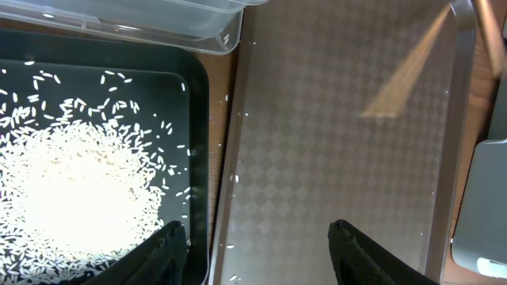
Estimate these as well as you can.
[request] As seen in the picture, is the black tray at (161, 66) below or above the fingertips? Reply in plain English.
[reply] The black tray at (161, 66) appears above the fingertips in the picture.
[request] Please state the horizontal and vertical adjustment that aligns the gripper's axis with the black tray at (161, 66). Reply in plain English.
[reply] Aligning the claw with the black tray at (161, 66) in the gripper frame takes 77 mm left and 36 mm up.
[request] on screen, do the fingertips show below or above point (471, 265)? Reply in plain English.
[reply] In the 2D image, the fingertips are above point (471, 265).
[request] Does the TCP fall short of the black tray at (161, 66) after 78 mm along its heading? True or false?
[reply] True.
